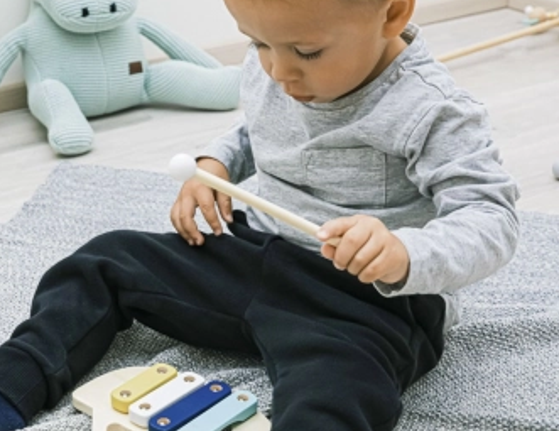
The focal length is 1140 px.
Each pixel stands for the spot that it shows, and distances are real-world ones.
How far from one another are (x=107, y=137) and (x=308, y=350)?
868 millimetres

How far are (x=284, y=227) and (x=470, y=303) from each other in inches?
10.7

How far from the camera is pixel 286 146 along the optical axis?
3.45 ft

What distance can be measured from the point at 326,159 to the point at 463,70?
41.8 inches

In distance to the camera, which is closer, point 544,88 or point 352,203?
point 352,203

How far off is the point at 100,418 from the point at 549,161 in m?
0.87

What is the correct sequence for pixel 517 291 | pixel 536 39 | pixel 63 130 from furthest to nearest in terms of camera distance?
pixel 536 39, pixel 63 130, pixel 517 291

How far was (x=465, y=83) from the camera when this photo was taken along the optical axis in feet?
6.38

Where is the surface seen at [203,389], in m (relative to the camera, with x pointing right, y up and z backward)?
(-0.07, -0.16, -1.02)

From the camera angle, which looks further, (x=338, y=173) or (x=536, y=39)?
(x=536, y=39)

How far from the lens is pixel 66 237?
139 cm

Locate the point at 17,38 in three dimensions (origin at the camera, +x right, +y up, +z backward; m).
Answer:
(-0.41, 0.28, -1.75)

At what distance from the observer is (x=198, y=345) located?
1.10m

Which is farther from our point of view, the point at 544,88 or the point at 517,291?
the point at 544,88

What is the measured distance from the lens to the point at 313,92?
0.96 meters

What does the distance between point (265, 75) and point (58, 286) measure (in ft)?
0.93

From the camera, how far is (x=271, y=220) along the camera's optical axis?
1087 mm

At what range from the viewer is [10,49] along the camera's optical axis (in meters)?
1.75

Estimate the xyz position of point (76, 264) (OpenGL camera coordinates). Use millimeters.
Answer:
(-194, -47, -1081)

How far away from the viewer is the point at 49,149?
5.54 feet

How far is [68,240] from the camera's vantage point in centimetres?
138

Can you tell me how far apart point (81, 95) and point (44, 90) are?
65 millimetres

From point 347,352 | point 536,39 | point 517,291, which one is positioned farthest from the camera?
point 536,39
